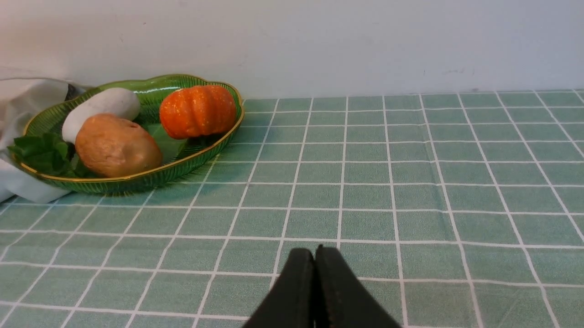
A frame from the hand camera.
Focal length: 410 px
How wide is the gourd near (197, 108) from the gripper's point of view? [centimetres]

About 5.5 cm.

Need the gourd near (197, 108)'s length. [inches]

About 3.3 in.

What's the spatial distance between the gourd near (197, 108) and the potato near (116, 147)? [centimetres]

About 9.1 cm.

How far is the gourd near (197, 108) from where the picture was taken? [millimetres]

About 448 mm.

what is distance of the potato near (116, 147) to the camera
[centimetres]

About 41.2 cm.

